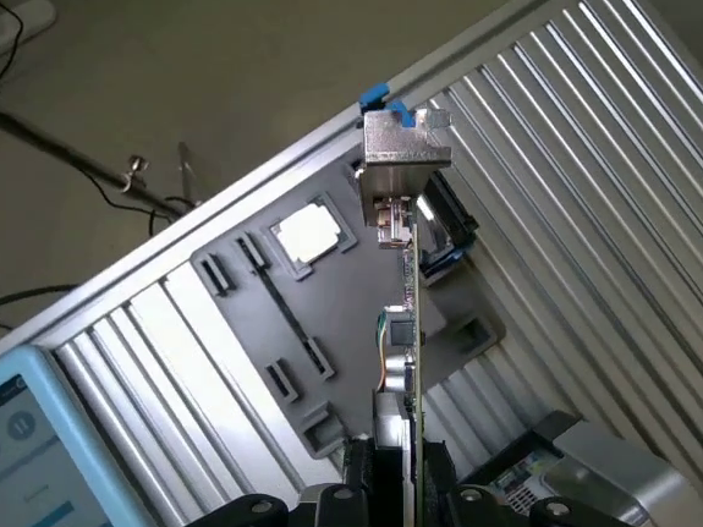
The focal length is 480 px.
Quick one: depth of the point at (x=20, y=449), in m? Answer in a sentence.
Seen from the camera, the point at (x=20, y=449) lies at a depth of 0.39 metres.
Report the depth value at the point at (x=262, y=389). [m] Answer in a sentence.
By my estimate, the point at (x=262, y=389) is 0.43 metres from the camera.
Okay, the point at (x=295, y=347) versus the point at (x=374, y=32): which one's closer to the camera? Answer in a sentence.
Of the point at (x=295, y=347) and the point at (x=374, y=32), the shallower in depth is the point at (x=295, y=347).
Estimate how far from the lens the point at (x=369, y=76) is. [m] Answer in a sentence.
Seen from the camera, the point at (x=369, y=76) lies at a depth of 1.36 metres.
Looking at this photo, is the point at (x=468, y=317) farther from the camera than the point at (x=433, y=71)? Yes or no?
No
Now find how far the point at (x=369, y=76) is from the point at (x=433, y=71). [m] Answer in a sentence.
The distance separating the point at (x=433, y=71) and the point at (x=369, y=76) is roughly 0.95 metres.
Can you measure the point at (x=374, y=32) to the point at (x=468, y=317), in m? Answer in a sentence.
The segment joining the point at (x=374, y=32) and the point at (x=468, y=317) has a length of 1.21 metres.
